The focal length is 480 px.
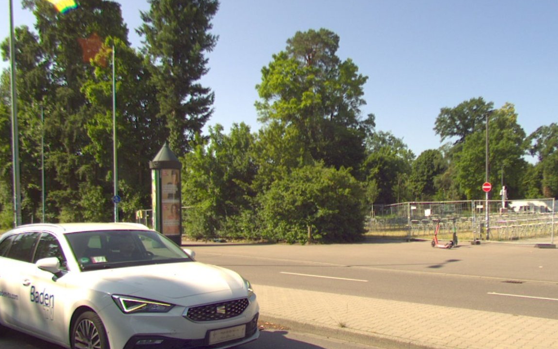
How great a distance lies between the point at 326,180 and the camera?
25324 millimetres

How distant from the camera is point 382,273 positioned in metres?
13.9

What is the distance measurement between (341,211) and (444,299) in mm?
16051

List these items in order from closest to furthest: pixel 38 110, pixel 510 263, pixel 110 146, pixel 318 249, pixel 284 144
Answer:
pixel 510 263 < pixel 318 249 < pixel 284 144 < pixel 110 146 < pixel 38 110

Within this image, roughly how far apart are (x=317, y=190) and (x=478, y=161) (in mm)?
57862

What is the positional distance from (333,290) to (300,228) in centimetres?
1477

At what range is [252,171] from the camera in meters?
29.0

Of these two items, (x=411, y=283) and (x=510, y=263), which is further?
(x=510, y=263)

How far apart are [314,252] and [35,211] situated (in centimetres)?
4231

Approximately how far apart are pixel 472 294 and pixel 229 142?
2178 centimetres

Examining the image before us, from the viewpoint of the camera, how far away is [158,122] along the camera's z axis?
137 ft

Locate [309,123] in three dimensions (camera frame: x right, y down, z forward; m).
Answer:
(3.08, -4.96, 49.29)

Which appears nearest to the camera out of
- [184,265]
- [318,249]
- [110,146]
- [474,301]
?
[184,265]

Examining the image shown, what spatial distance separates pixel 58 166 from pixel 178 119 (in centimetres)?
1515

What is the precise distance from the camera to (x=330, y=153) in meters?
51.8

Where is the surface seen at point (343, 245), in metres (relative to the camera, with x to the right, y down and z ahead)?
(3.20, 3.42, 23.52)

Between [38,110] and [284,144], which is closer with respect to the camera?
[284,144]

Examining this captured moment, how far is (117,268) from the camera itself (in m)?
4.95

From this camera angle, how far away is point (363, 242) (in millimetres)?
25612

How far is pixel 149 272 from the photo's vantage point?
488cm

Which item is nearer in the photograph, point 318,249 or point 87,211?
point 318,249

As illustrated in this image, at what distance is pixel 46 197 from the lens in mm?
52197

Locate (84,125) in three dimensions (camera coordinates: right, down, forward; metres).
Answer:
(-16.56, -4.02, 42.09)
